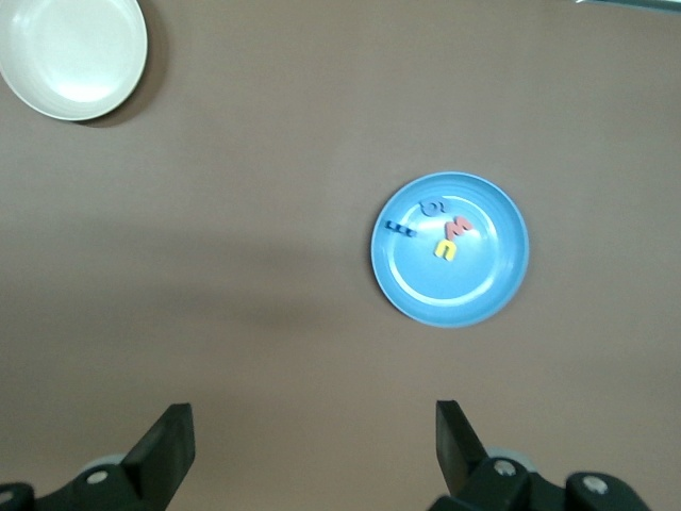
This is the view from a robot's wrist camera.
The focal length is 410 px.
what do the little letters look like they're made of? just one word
plastic
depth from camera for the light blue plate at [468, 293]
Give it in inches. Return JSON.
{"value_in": 21.3}
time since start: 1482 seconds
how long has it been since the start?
it's been 1482 seconds since the start.
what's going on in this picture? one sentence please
a robot gripper is over a plain brownish surface with a blue plate holding a few colorful letter-shaped pieces, and a white dish sits partly in view at the top left.
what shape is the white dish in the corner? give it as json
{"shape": "round"}
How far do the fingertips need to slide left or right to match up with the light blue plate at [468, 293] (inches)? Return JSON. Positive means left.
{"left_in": -7.1}
